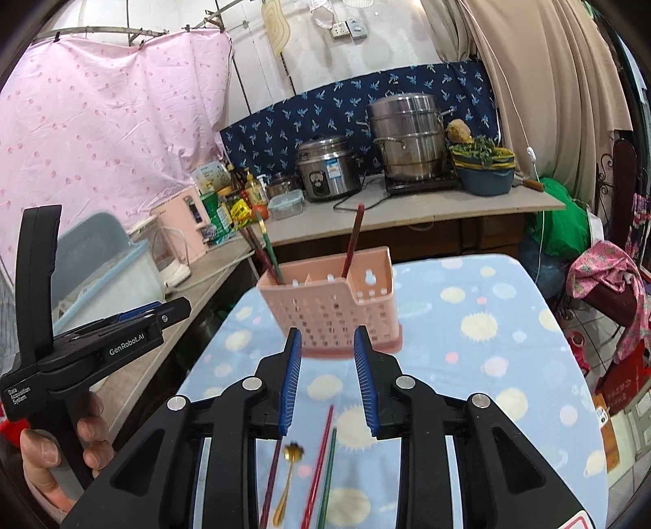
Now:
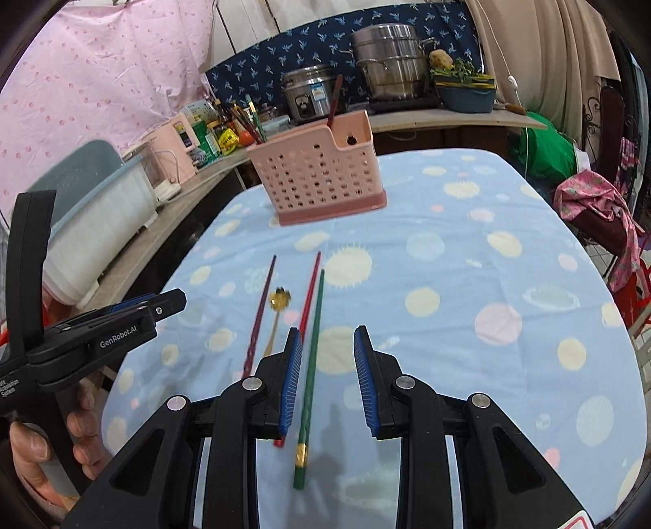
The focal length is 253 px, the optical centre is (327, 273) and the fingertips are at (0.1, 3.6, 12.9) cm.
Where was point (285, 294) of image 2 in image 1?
[299, 448]
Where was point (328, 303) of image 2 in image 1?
[339, 462]
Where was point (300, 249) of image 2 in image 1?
[312, 396]
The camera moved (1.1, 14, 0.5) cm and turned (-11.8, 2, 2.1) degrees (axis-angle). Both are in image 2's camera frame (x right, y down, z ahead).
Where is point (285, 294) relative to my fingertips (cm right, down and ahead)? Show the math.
In image 1: (299, 448)
Lens distortion: too large to triangulate
Depth by eye ≈ 29.1 cm
Right of the camera = (x − centre x) × depth ÷ focal length = (285 − 327) × 29.1 ÷ 253 = -4.8 cm
Down from the camera = (y − centre y) × depth ÷ focal length = (294 − 273) × 29.1 ÷ 253 = 2.4 cm
Offset = (right, down, depth) − fingertips = (-4.8, 2.4, 29.1) − (0.1, 3.6, 12.9) = (-4.9, -1.2, 16.2) cm
Between the fingers? no
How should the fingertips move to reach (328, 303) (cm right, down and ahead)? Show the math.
In image 1: (339, 462)
Lens distortion: too large to triangulate
Depth by eye ≈ 27.1 cm
Right of the camera = (x − centre x) × depth ÷ focal length = (328 − 327) × 27.1 ÷ 253 = 0.1 cm
Down from the camera = (y − centre y) × depth ÷ focal length = (303 − 273) × 27.1 ÷ 253 = 3.2 cm
Offset = (right, down, depth) − fingertips = (0.1, 3.2, 27.1) − (0.1, 3.6, 12.9) = (0.0, -0.4, 14.2) cm
Between the fingers? no
